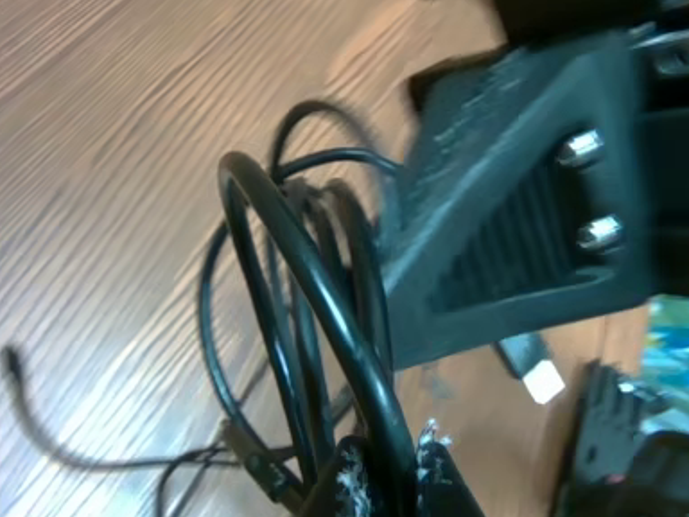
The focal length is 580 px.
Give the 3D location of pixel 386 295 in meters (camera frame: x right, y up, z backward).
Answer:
(0.008, -0.007, -0.112)

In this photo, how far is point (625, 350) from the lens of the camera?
57.0cm

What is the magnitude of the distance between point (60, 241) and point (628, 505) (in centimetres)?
46.2

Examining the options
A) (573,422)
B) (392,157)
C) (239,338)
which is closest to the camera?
(239,338)

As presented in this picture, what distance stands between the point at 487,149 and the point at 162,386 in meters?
0.390

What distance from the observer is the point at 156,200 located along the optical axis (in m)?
0.519

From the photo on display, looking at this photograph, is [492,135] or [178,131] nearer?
[492,135]

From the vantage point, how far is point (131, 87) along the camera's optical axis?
562 mm

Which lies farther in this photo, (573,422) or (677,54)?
(573,422)

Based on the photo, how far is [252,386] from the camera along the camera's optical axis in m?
0.469

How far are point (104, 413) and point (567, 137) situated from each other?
16.00 inches

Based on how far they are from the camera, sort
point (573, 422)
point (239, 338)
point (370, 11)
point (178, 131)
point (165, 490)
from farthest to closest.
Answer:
point (370, 11), point (178, 131), point (573, 422), point (239, 338), point (165, 490)

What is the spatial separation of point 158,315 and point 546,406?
346mm

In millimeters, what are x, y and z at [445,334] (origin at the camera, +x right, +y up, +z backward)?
(22, -16, -121)

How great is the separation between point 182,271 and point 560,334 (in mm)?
358

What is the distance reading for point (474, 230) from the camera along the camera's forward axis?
0.393 feet

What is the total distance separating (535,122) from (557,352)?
1.563 feet

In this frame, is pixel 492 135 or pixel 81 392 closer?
pixel 492 135

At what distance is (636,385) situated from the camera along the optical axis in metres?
0.524

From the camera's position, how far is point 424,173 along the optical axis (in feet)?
0.422

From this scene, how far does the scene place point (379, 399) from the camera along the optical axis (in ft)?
0.295

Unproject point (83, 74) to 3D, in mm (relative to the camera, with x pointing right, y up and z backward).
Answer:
(-235, 167, -556)

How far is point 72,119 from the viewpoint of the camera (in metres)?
0.533
